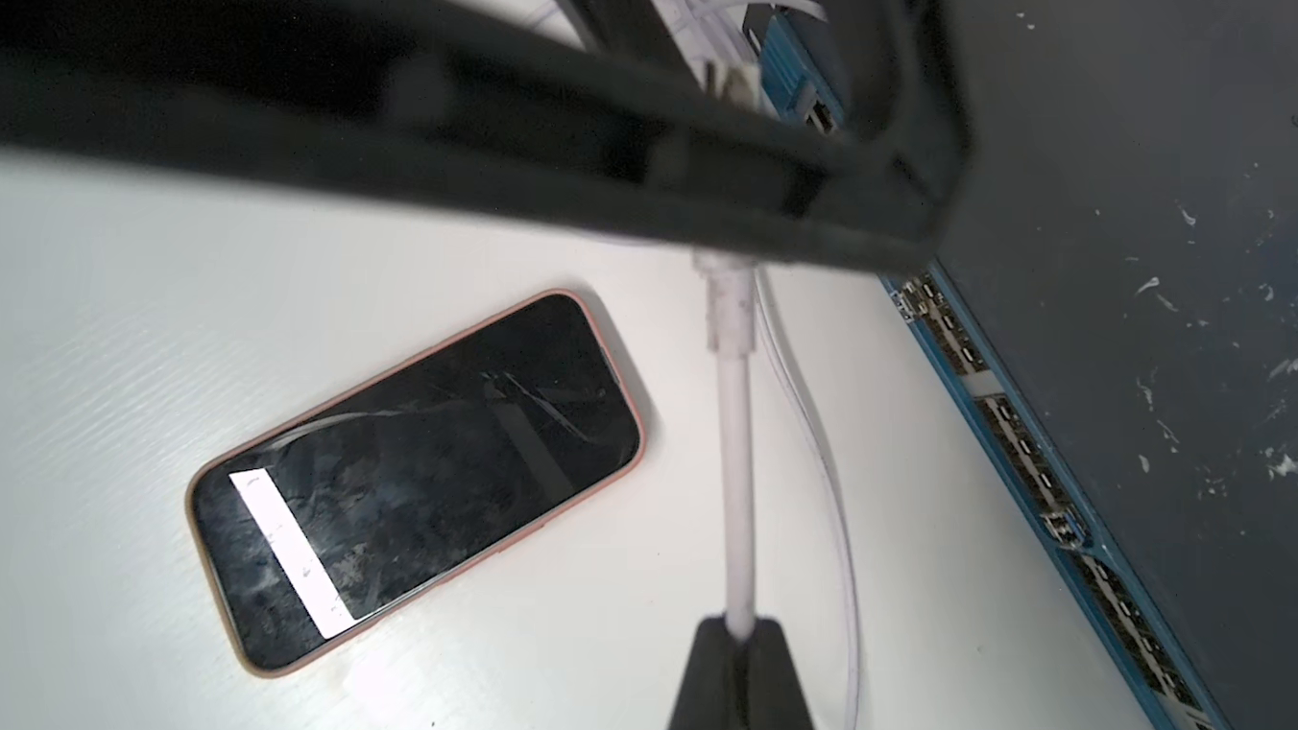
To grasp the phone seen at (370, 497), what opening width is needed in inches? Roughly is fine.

3

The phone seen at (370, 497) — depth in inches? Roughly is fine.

9

